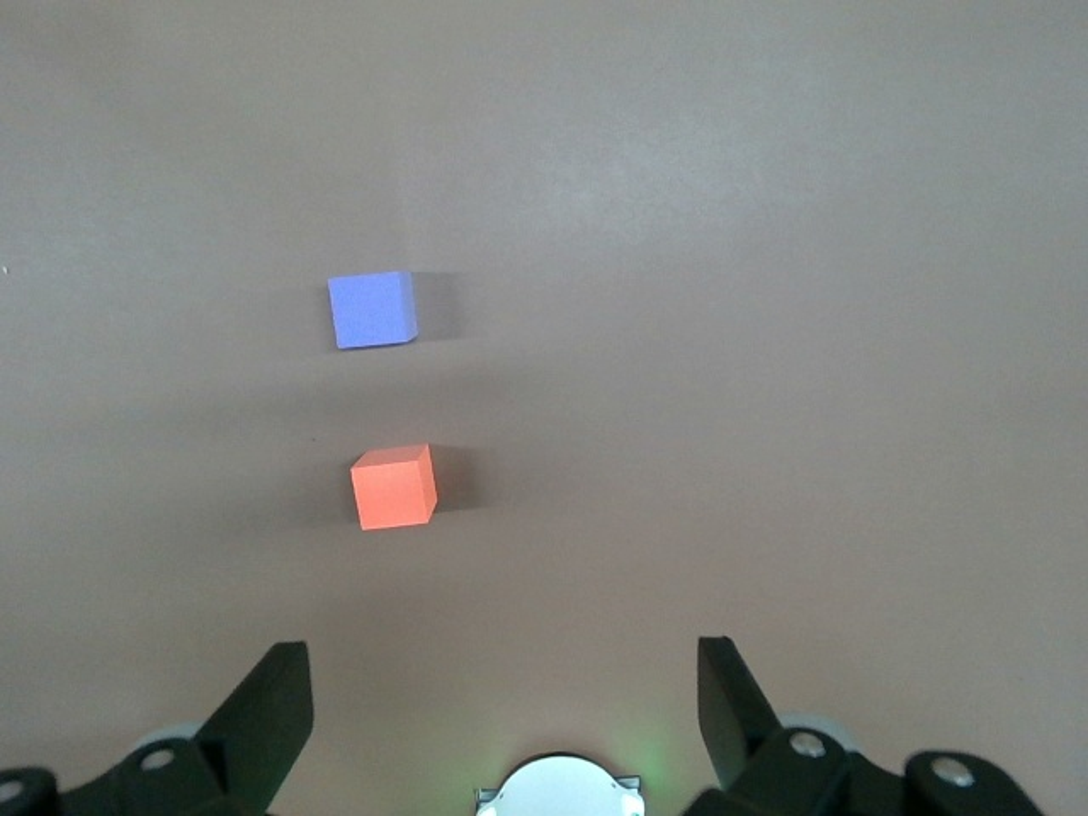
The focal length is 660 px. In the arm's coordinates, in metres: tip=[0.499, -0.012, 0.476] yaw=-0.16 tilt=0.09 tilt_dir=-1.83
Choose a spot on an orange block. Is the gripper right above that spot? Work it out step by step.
Orange block: pixel (391, 488)
Where the gripper would land: (536, 372)
Gap right in the picture ≈ -0.131 m
Gap up in the picture ≈ -0.095 m
Picture right, in the arm's axes = (cos(yaw), sin(yaw)) = (cos(-0.16), sin(-0.16)) = (0.987, -0.159)
Picture up, in the arm's axes = (-sin(yaw), cos(yaw)) = (0.159, 0.987)
Move = gap right × picture right + gap up × picture up = -0.131 × (0.987, -0.159) + (-0.095) × (0.159, 0.987) = (-0.144, -0.073) m
Target = tip + move = (0.499, -0.012) + (-0.144, -0.073) = (0.355, -0.085) m
Distance to move = √((-0.144)² + (-0.073)²) = 0.161 m
Lined up (within 0.02 m)? 0.161 ≥ 0.02, so no
